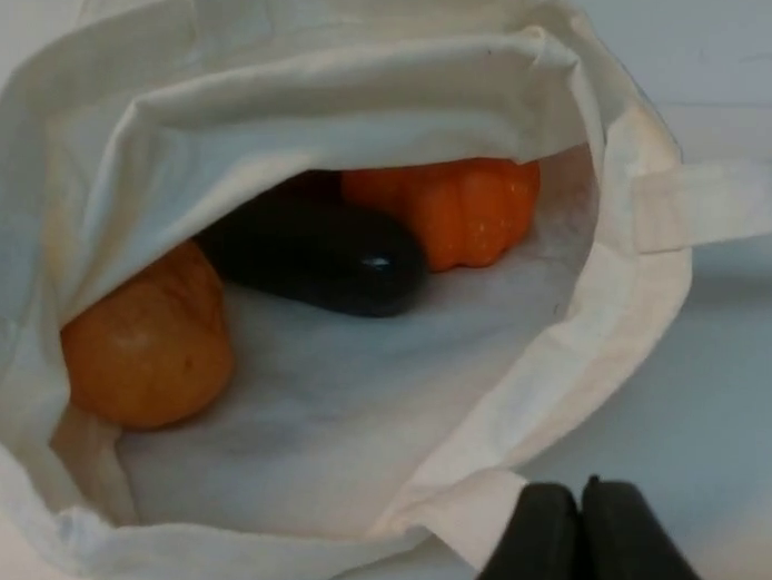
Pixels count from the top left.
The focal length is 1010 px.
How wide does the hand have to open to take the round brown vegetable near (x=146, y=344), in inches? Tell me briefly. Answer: I'd say 2.3in.
